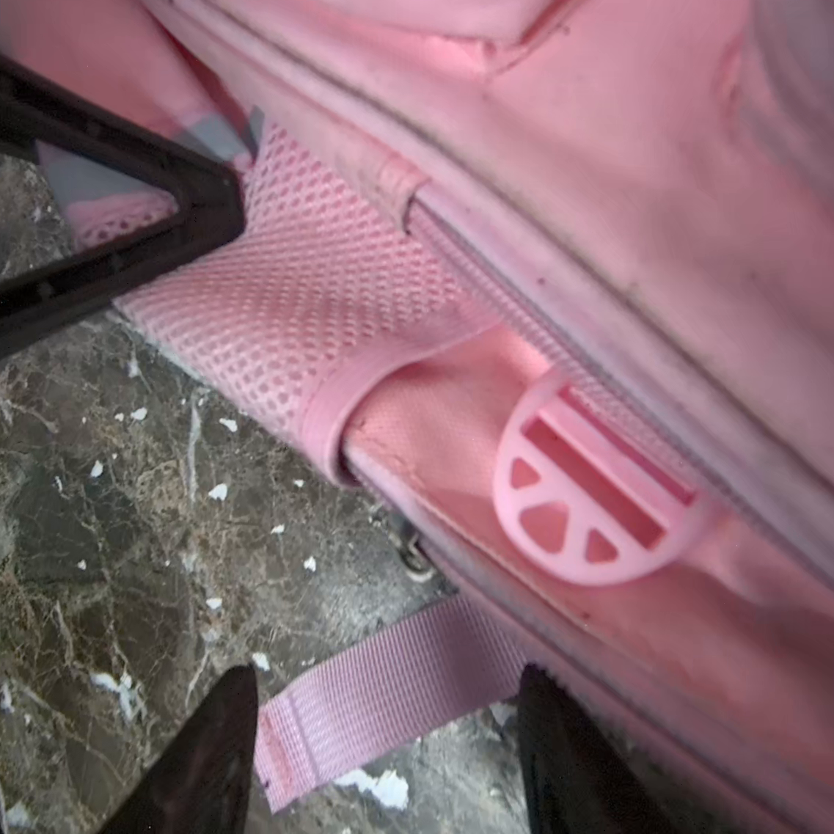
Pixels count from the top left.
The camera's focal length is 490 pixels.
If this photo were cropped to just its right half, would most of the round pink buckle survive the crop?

yes

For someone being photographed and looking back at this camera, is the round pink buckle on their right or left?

left

